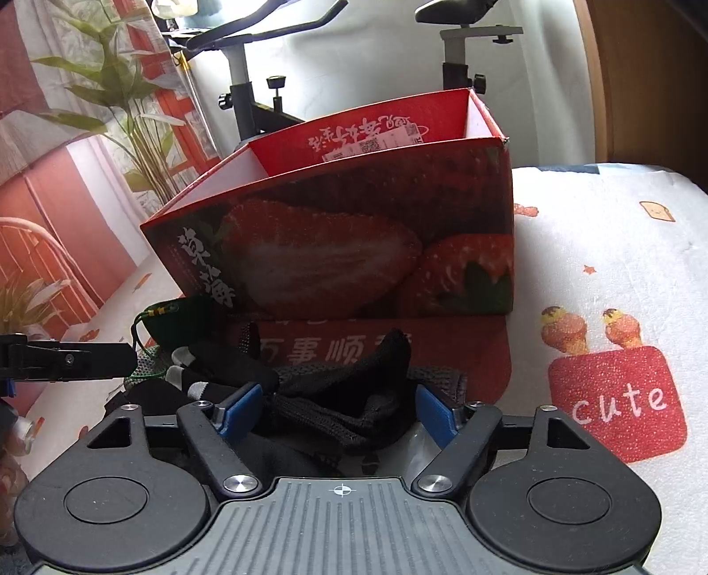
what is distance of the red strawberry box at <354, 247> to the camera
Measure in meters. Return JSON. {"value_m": 0.218}
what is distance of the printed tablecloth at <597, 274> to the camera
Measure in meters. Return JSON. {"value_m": 0.211}
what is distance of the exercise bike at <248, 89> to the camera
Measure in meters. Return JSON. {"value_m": 0.767}
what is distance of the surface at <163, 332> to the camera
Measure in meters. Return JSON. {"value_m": 0.273}
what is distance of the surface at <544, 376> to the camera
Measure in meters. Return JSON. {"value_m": 0.175}
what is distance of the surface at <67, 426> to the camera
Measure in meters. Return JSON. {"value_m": 0.295}
